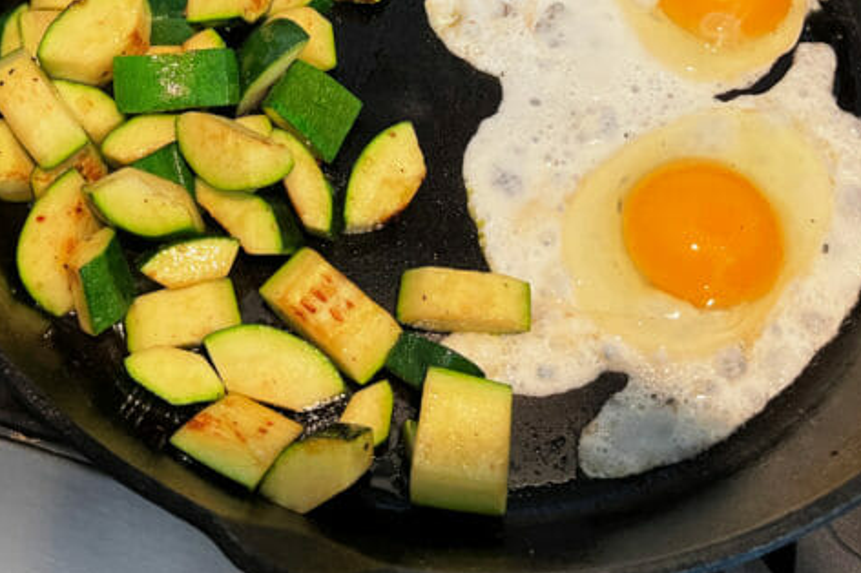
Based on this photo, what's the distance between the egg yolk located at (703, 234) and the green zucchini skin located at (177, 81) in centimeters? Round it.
15

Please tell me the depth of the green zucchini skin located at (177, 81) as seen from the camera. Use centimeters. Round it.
39

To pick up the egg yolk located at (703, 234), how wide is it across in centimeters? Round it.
4

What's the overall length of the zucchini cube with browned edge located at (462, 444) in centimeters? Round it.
3

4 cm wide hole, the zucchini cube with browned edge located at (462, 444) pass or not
yep

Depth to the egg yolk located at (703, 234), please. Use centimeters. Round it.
39

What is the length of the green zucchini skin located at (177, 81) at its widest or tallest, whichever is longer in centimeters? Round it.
3

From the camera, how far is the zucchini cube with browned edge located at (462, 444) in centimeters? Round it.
35

